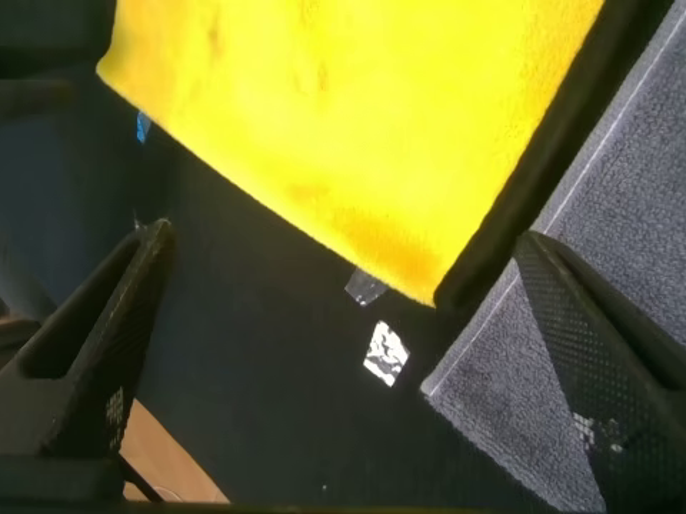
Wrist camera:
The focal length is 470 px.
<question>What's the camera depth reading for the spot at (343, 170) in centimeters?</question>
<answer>20.8 centimetres</answer>
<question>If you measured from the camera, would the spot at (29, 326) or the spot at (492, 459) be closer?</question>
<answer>The spot at (492, 459)</answer>
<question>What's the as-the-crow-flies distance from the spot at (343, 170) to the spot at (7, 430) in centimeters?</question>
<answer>16.5 centimetres</answer>
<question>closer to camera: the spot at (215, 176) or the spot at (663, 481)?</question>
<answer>The spot at (663, 481)</answer>
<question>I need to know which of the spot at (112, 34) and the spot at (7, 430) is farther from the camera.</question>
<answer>The spot at (112, 34)</answer>
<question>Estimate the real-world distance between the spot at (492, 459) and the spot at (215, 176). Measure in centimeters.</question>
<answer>20.9 centimetres</answer>
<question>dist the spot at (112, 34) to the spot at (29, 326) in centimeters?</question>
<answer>236.1 centimetres</answer>
